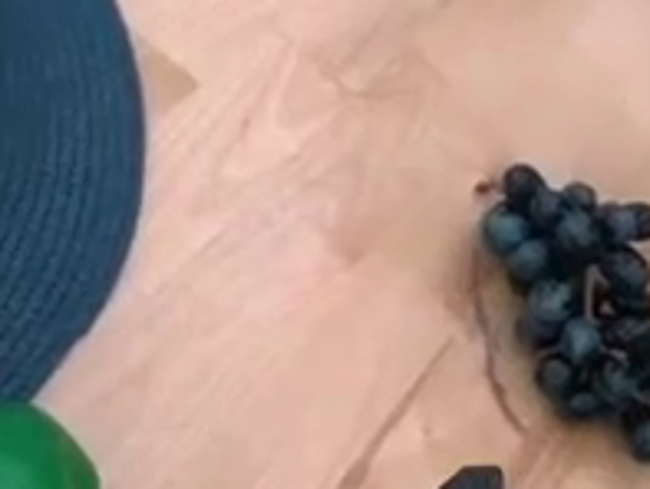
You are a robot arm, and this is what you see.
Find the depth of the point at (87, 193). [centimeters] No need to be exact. 41
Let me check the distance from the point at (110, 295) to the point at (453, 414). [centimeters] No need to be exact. 13
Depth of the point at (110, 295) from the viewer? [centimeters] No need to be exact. 40
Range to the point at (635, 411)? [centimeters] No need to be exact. 41
